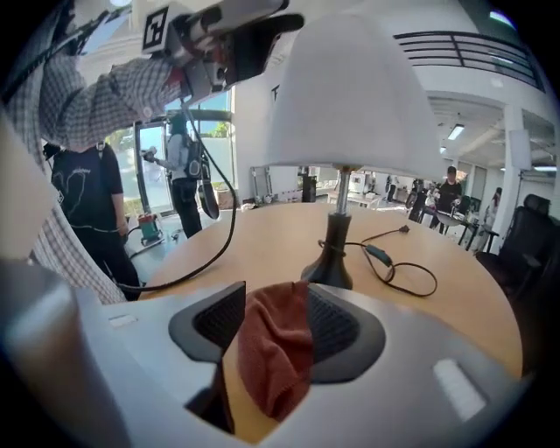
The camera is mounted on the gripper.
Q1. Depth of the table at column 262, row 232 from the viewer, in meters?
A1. around 0.418 m

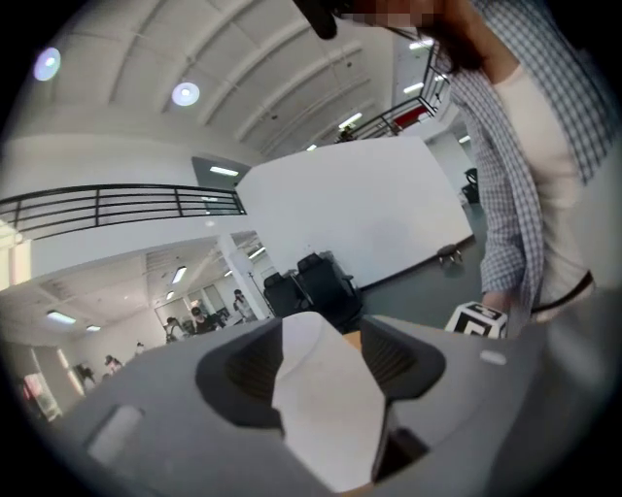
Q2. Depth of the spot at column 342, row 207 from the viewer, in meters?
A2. around 2.426 m

